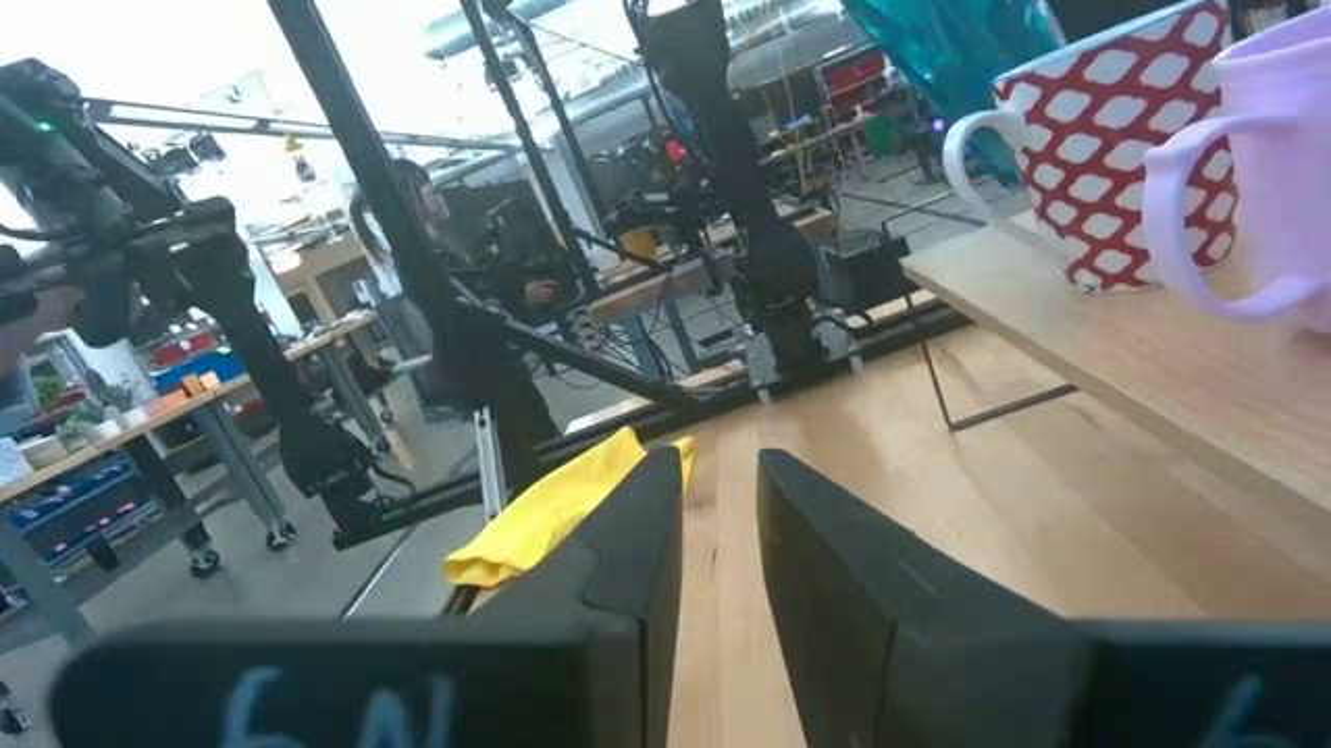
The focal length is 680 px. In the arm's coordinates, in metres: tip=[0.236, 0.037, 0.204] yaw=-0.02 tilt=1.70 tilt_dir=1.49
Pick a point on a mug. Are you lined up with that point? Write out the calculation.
Mug: at (1103, 96)
Where the gripper would land if lowered straight down: below the picture
Error right in the picture: about 0.189 m
Error up in the picture: about 0.184 m
Picture right, in the arm's axes = (cos(yaw), sin(yaw)) = (cos(-0.02), sin(-0.02)) = (1.000, -0.020)
Picture up, in the arm's axes = (-sin(yaw), cos(yaw)) = (0.020, 1.000)
Move = error right * picture right + error up * picture up = 0.189 * (1.000, -0.020) + 0.184 * (0.020, 1.000) = (0.193, 0.180) m
New position = tip + move = (0.236, 0.037) + (0.193, 0.180) = (0.429, 0.217) m
Length of the move = sqrt(0.193^2 + 0.180^2) = 0.264 m
Lined up (within 0.02 m)? 0.264 >= 0.02, so no
